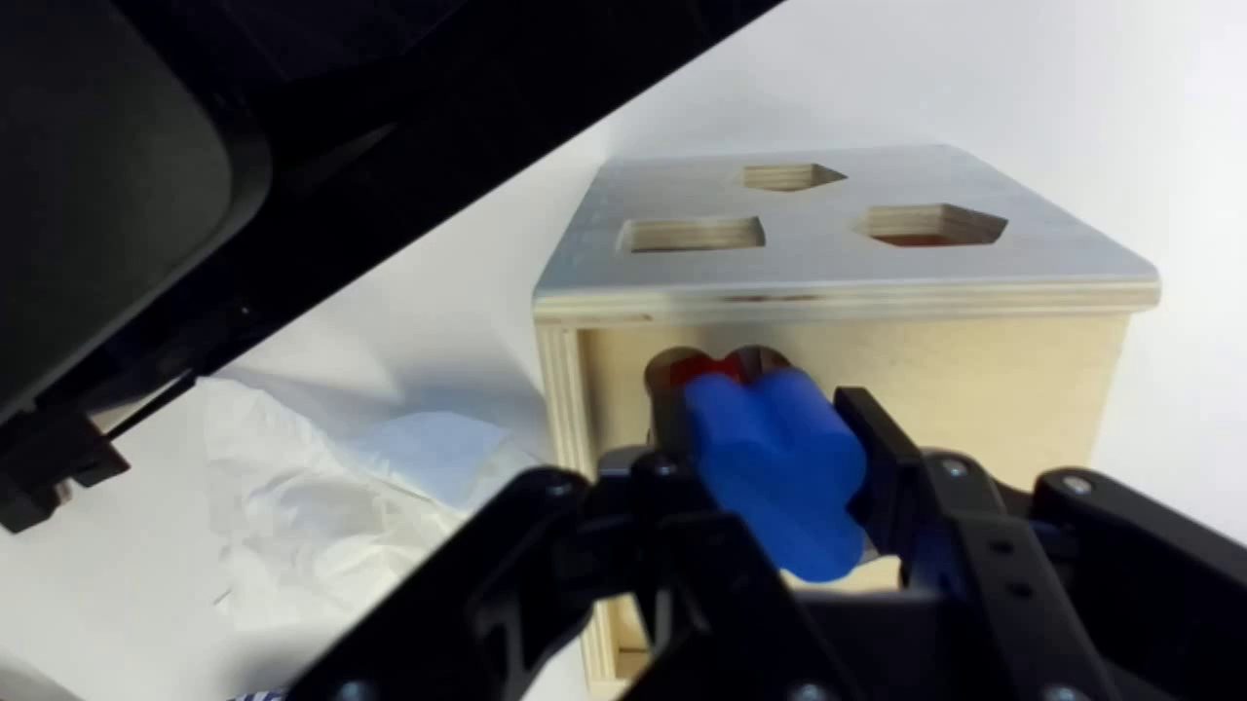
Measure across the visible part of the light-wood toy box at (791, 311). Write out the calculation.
True span ≈ 14.0 cm
Edges: (534, 304), (1127, 321)
Span in the image = √((1127 − 534)² + (321 − 304)²) = 593 px
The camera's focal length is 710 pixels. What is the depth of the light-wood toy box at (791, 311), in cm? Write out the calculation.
Depth = focal length × true span / span in the image = 710 × 14.0 / 593 = 16.8 cm
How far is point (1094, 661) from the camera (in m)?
0.074
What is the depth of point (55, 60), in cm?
14.4
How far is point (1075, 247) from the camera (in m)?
0.173
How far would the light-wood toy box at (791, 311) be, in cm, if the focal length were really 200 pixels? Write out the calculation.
Depth = focal length × true span / span in the image = 200 × 14.0 / 593 = 4.7 cm
